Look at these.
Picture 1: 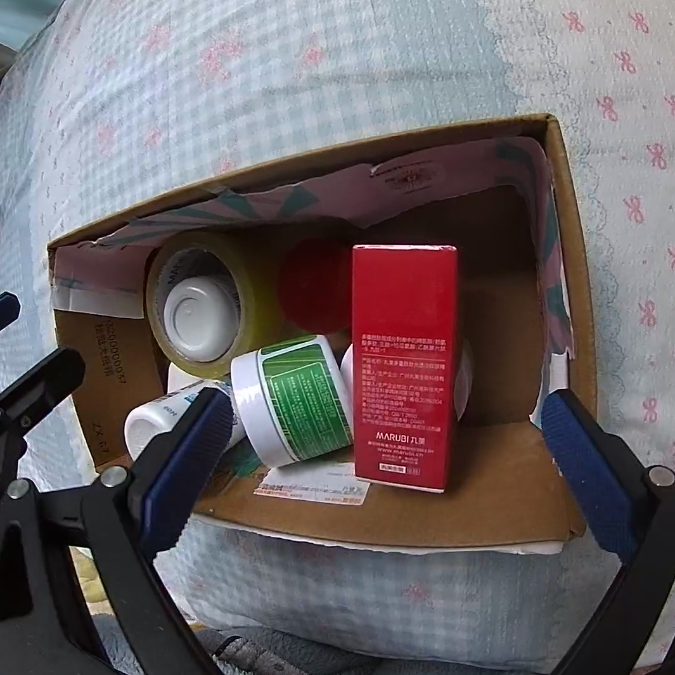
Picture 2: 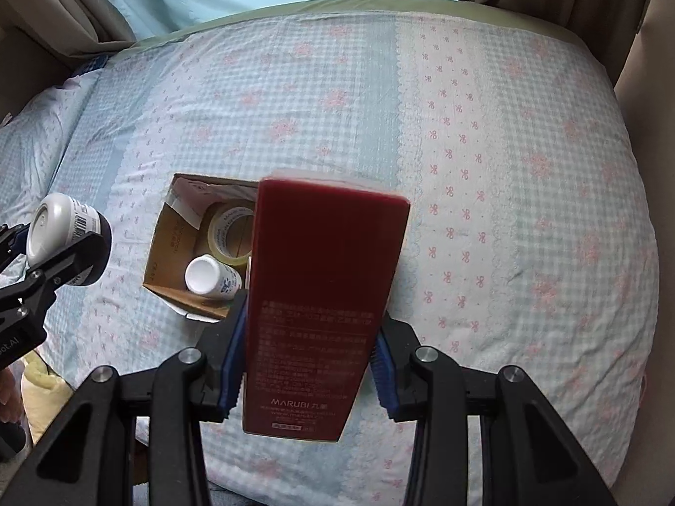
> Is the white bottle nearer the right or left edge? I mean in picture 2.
left
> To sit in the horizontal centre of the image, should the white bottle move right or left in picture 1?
right
